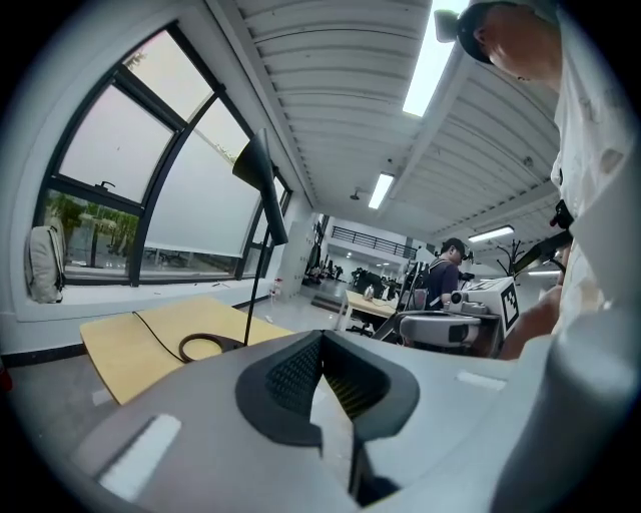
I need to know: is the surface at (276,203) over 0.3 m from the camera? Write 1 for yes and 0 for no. 1
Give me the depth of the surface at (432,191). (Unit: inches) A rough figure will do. I'd estimate 88 in.
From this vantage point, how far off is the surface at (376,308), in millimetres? Somewhere near 1704 mm.
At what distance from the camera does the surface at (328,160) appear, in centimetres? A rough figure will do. It's about 248 cm away.
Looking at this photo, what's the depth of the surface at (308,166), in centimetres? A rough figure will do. 284 cm.
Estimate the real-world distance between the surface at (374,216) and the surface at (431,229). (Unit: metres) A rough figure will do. Estimated: 1.71 m.
